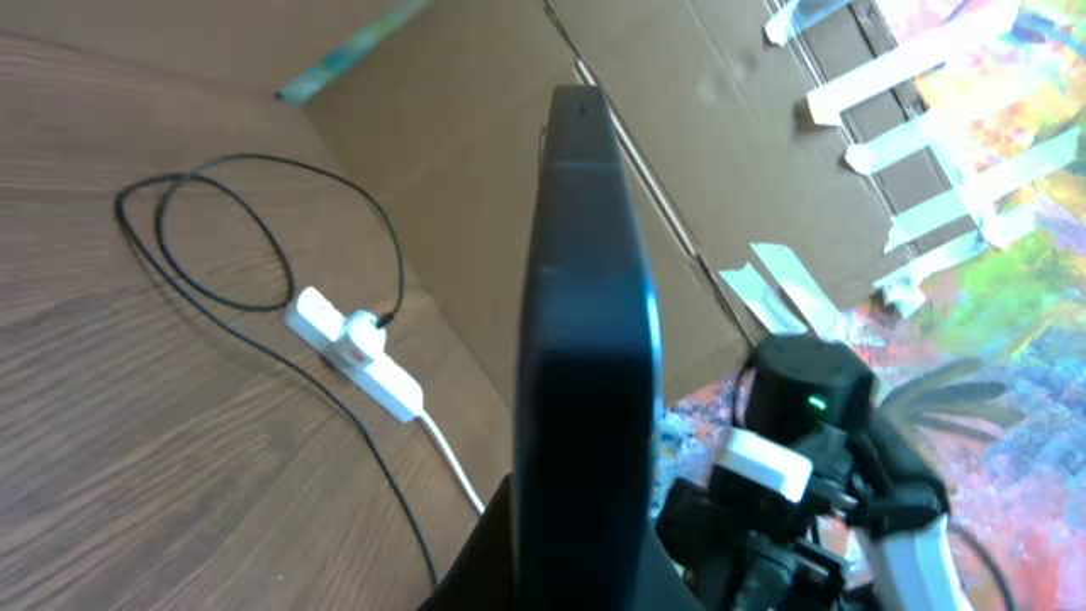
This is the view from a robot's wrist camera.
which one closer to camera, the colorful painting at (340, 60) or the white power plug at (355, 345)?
The white power plug

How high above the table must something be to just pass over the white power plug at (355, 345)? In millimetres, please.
57 millimetres

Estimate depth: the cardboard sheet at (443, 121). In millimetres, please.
944 millimetres

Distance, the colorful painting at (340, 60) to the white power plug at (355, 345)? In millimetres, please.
578 millimetres

